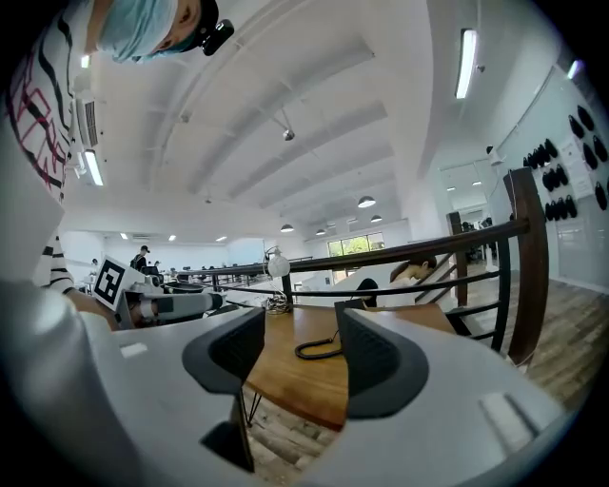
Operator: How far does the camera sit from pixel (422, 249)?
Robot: 65.1 cm.
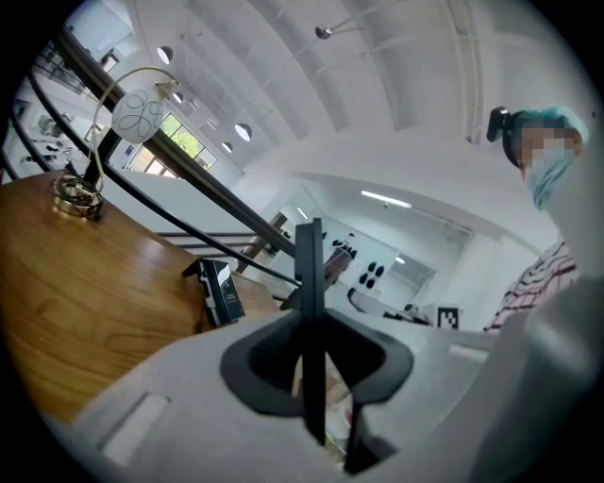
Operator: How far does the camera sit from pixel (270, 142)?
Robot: 523.7 cm.
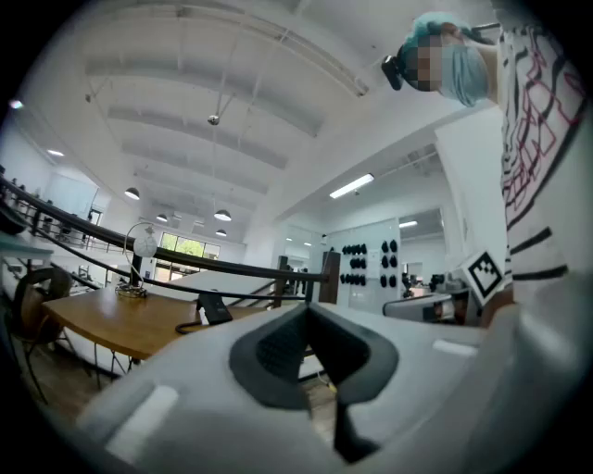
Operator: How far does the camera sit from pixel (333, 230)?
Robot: 485.8 cm.
